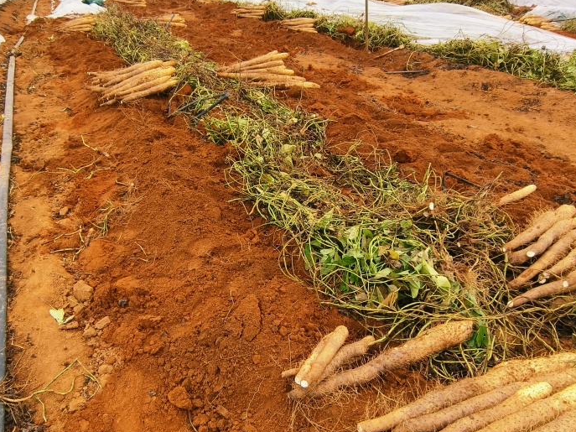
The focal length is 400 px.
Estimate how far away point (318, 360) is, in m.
2.203
